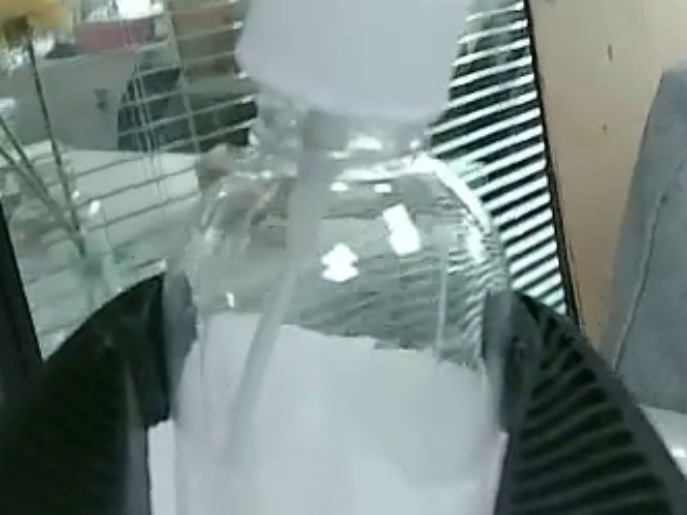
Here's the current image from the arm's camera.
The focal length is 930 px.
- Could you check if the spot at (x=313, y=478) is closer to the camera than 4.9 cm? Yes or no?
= no
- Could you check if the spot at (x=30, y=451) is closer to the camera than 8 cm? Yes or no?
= no
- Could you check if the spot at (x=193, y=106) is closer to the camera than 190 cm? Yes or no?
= yes
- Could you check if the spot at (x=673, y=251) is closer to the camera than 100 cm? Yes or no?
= yes
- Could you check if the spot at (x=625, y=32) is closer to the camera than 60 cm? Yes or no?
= no
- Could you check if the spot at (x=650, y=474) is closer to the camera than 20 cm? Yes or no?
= yes
